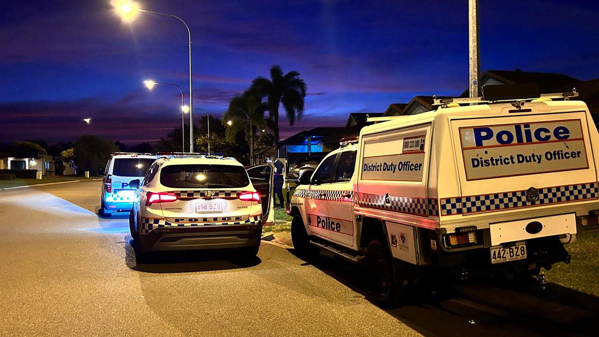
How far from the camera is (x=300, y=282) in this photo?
693cm

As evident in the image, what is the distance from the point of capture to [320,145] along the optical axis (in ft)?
157

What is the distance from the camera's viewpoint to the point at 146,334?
4848mm

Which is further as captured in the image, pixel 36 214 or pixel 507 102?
pixel 36 214

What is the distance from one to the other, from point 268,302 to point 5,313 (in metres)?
2.87

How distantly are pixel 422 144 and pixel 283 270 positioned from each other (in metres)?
3.50

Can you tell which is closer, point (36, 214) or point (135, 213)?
point (135, 213)

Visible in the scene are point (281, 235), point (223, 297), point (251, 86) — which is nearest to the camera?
point (223, 297)

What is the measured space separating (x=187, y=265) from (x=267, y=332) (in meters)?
3.59

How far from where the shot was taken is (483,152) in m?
5.03

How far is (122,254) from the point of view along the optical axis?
29.7 ft

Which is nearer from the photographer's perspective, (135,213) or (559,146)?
(559,146)

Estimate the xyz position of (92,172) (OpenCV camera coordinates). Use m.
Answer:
(-30.05, 0.65, 73.31)

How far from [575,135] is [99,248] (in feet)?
27.0

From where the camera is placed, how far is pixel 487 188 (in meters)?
4.96

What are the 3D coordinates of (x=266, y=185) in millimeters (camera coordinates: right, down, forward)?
(-649, 327, 9922)

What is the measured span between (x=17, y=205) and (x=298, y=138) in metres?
31.4

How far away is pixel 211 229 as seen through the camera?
769cm

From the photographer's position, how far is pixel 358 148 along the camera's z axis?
672cm

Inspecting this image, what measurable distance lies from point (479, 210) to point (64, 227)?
1096 cm

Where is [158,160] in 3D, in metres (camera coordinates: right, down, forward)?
(-2.47, -0.14, 8.84)

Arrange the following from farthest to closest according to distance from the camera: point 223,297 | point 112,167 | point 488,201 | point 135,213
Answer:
point 112,167 → point 135,213 → point 223,297 → point 488,201

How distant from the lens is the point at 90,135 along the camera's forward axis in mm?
75750
